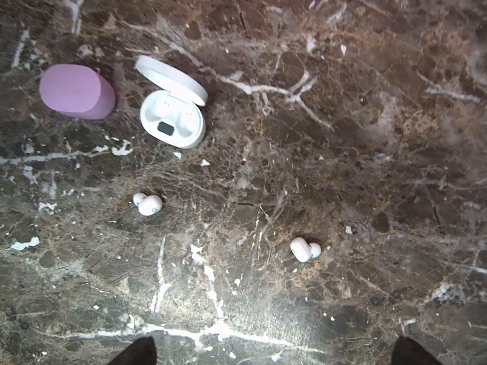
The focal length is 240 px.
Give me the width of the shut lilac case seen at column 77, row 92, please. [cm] 4.4 centimeters
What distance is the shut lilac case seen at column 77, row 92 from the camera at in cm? 21.5 centimeters
